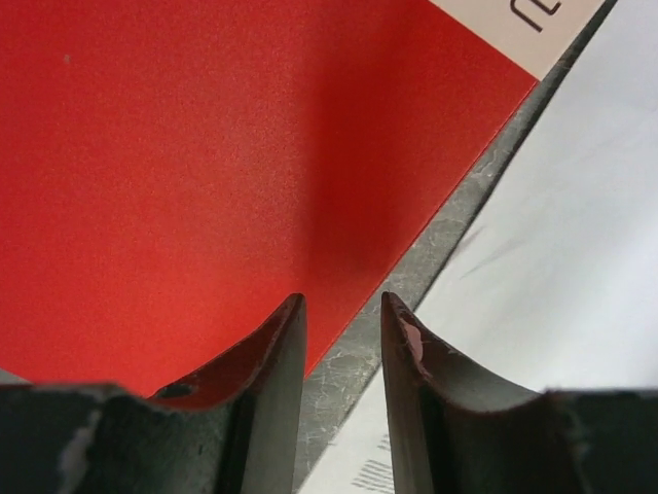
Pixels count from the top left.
| the folder near (131, 154) → the spot at (379, 409) length (centimetres) | 16.3 |
| the folder near (131, 154) vs the spot at (263, 435) farther | folder near (131, 154) |
| d(the files near (624, 227), the spot at (145, 95)) (centimetres) | 18.0 |
| the spot at (462, 244) or the spot at (72, 122) farther away | spot at (462, 244) |
| distance camera to the files near (624, 227) (centimetres) | 16.9 |
| the spot at (46, 137) camera range (centimetres) | 15.0 |
| nearer item, the spot at (338, 50) vs the spot at (379, 409) | spot at (338, 50) |
